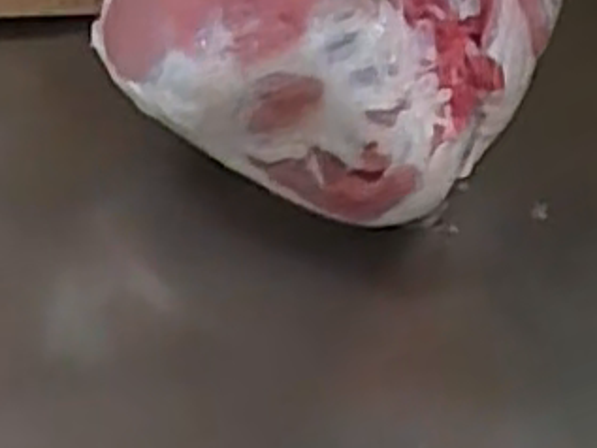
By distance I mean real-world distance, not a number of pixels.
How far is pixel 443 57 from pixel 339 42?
7.6 centimetres

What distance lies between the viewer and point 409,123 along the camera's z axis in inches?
32.50

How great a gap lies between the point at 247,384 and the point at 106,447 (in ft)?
0.92

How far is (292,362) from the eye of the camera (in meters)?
1.17

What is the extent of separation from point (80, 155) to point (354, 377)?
13.85 inches

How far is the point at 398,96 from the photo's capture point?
2.728 ft

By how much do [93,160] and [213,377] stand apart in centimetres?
27.5

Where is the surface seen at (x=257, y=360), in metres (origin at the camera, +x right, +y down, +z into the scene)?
(-0.043, 0.141, 1.185)

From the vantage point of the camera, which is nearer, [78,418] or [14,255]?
[14,255]

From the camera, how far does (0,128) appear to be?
1.13m

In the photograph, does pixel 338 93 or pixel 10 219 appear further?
pixel 10 219

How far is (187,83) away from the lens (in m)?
0.86

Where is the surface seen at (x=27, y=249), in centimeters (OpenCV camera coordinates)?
(-28.6, 2.7, 121.0)

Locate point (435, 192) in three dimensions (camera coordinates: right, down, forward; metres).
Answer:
(0.105, -0.024, 0.879)

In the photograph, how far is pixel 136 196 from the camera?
3.643 ft

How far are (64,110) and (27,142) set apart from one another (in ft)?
0.17

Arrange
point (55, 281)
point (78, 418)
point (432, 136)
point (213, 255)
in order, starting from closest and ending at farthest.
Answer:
point (432, 136)
point (213, 255)
point (55, 281)
point (78, 418)

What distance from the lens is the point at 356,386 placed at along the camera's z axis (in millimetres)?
1155

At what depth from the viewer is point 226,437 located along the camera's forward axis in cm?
129.1

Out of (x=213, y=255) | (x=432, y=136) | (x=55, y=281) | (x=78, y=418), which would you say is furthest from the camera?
(x=78, y=418)

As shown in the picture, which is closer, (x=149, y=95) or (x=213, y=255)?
(x=149, y=95)

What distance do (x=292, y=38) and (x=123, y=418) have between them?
68.7cm

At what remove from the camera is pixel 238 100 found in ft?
2.79
